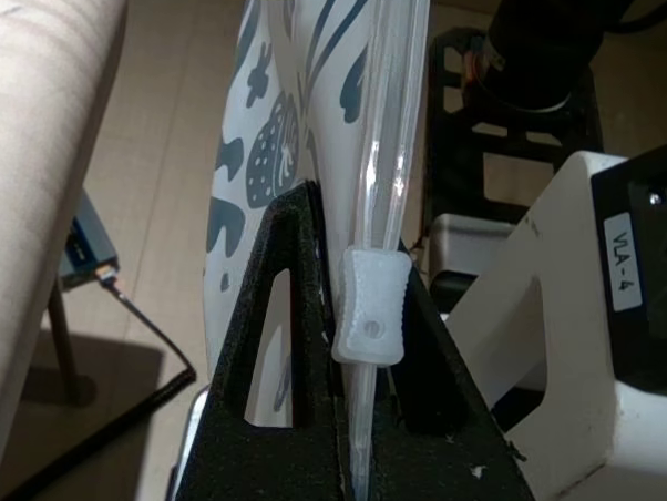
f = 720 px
Query: How far does the small white slider extend at its longest?
Result: Approximately 15 millimetres
Query: Tell me how far into the scene the small white slider sits, measured from the camera.
Result: Approximately 91 millimetres
